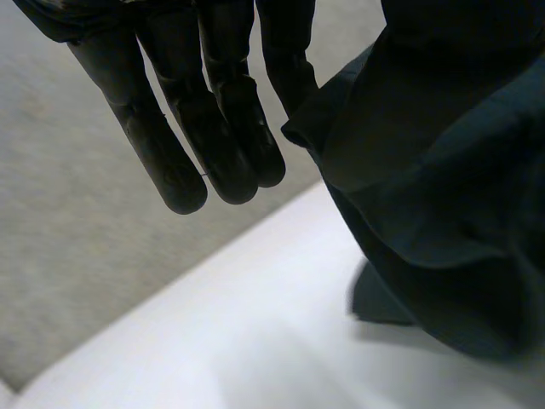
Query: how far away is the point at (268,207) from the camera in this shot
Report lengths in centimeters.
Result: 76.7 centimeters.
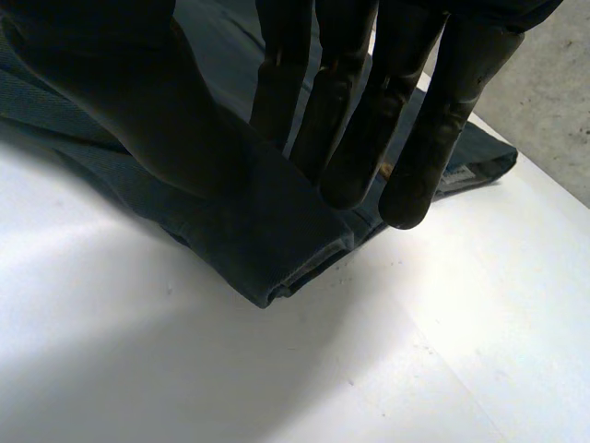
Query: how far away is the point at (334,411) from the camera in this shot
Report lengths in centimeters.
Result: 12.9 centimeters.
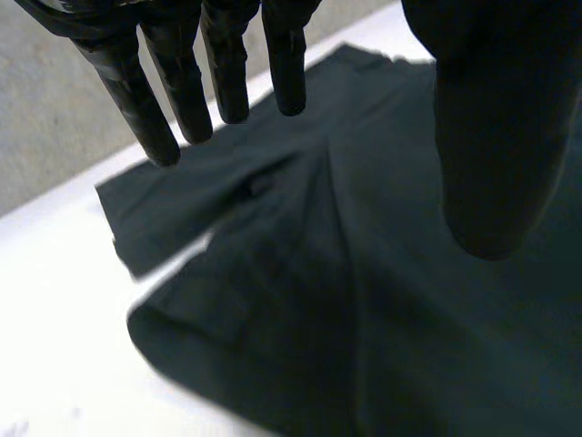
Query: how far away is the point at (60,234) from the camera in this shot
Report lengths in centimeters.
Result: 46.6 centimeters.
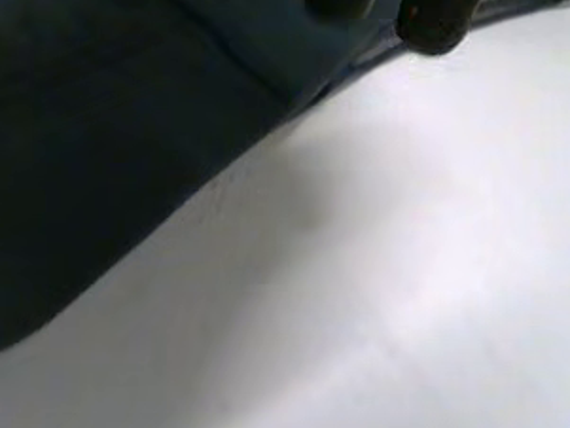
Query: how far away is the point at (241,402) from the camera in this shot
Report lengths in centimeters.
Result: 15.8 centimeters.
